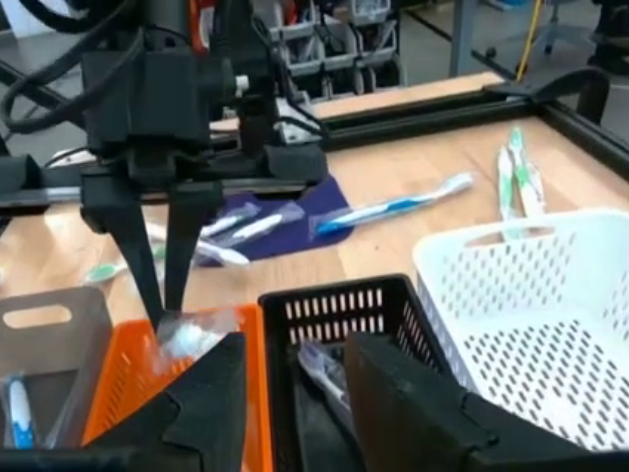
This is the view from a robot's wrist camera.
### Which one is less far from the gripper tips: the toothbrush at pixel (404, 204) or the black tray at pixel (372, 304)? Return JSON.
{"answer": "black tray"}

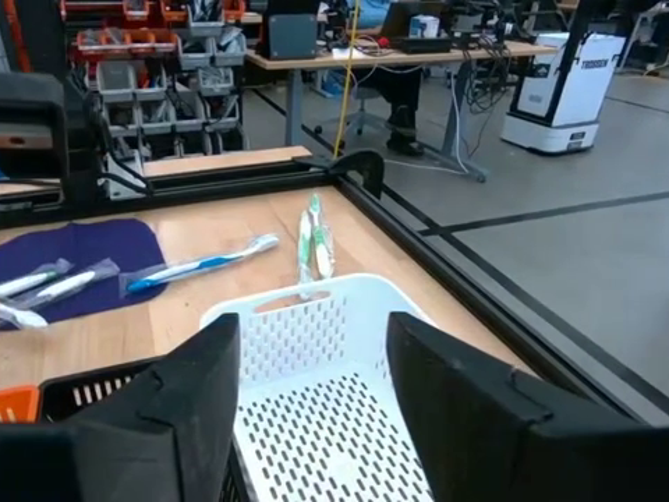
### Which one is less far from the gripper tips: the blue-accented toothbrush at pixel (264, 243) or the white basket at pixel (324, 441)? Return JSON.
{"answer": "white basket"}

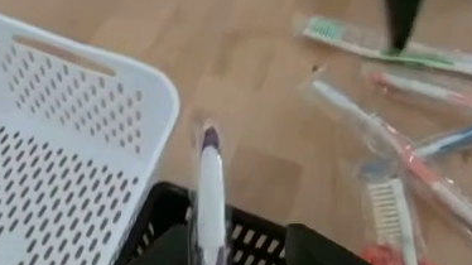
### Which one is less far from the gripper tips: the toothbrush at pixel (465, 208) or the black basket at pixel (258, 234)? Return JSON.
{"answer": "black basket"}

